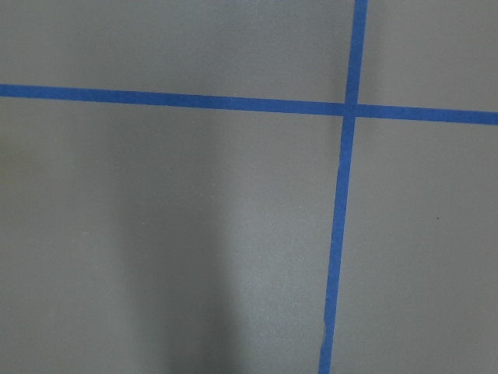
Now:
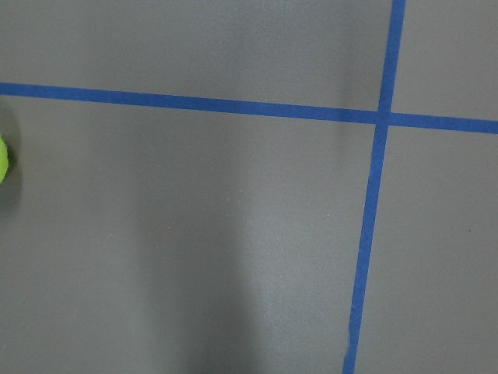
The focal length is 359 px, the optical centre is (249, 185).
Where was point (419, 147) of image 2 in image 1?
[386, 138]
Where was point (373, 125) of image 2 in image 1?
[341, 117]
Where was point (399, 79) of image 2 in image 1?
[364, 72]
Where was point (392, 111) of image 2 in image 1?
[359, 102]
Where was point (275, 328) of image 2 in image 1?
[251, 320]
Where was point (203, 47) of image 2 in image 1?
[172, 44]
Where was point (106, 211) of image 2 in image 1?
[80, 208]
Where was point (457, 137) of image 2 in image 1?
[422, 127]
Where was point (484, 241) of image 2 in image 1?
[452, 228]
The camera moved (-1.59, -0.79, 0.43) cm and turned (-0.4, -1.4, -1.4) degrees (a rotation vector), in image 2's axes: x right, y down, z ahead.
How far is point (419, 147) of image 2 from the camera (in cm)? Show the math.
Same point in image 1: (386, 138)
Lens distortion: small
Without the rotation = (386, 138) rotated by (0.4, 1.4, 1.4) degrees = (397, 138)
Disparity in x = 397 - 419 = -22 px
Pixels from centre = 397 - 249 = 148 px
Depth = (focal length * move right - pixels from centre * move ahead) / disparity = (359 * (-1.59) - 148 * 0.43) / (-22) = (-570.81 - 63.64) / (-22) = -634.45 / (-22) = 28.8 cm
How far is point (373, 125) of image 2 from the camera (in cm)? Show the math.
Same point in image 1: (341, 117)
Lens distortion: small
Without the rotation = (341, 117) rotated by (0.4, 1.4, 1.4) degrees = (352, 116)
Disparity in x = 352 - 373 = -21 px
Pixels from centre = 352 - 249 = 103 px
Depth = (focal length * move right - pixels from centre * move ahead) / disparity = (359 * (-1.59) - 103 * 0.43) / (-21) = (-570.81 - 44.29) / (-21) = -615.1 / (-21) = 29.3 cm
